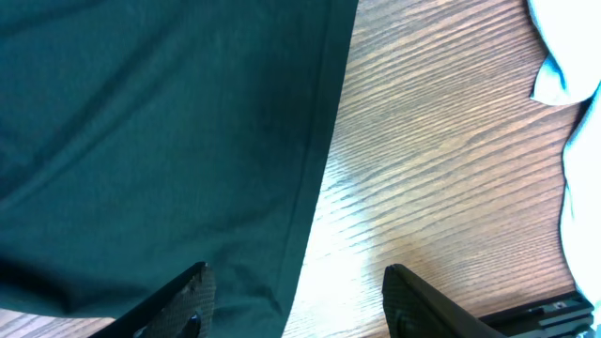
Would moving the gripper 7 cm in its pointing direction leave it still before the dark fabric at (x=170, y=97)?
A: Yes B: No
A
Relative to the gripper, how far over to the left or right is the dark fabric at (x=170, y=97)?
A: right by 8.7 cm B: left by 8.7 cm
B
